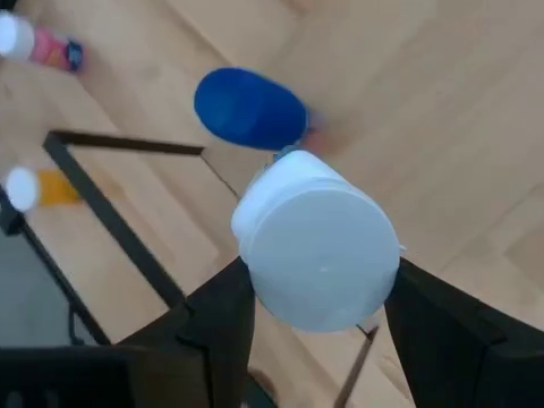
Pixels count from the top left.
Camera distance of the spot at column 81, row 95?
About 43.7cm
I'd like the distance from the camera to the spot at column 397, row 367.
About 30.4cm
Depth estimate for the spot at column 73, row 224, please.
About 45.7cm
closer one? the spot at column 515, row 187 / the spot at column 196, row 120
The spot at column 515, row 187
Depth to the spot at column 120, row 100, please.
About 41.3cm
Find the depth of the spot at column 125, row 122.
About 41.2cm
